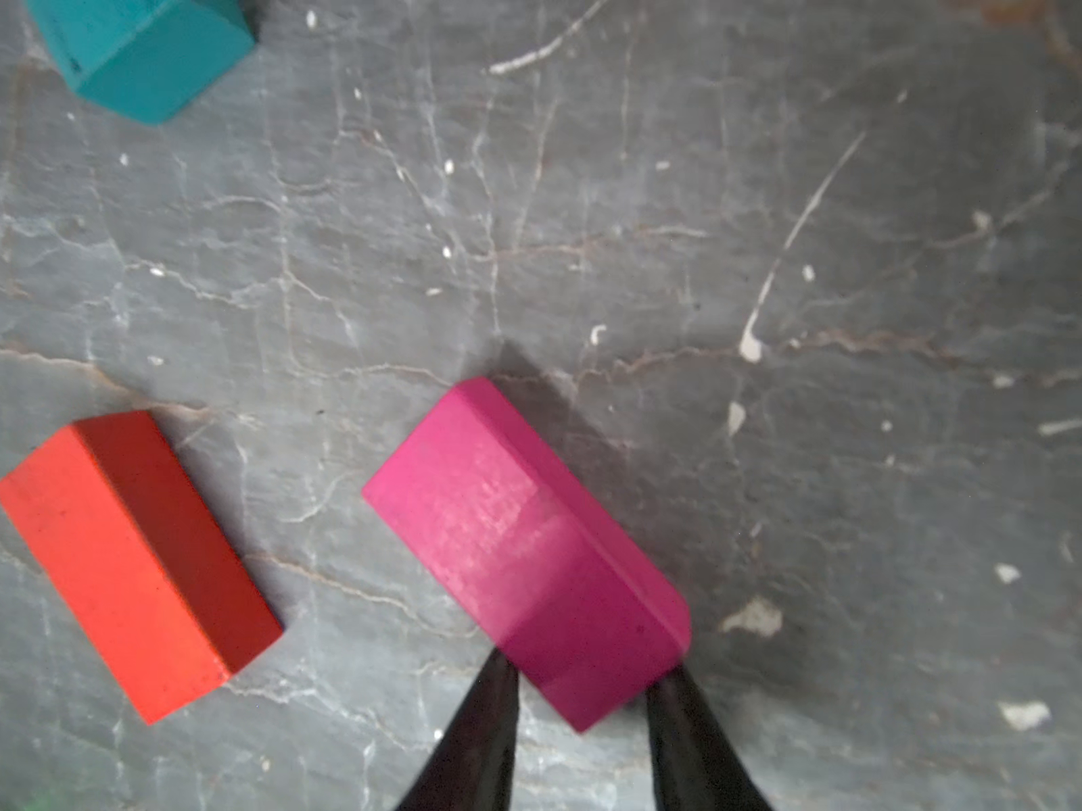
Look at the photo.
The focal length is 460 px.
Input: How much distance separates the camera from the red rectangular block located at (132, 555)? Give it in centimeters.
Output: 9.6 cm
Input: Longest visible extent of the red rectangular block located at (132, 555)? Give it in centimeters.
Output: 6.0 cm
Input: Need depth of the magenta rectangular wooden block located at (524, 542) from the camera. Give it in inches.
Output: 3.2 in
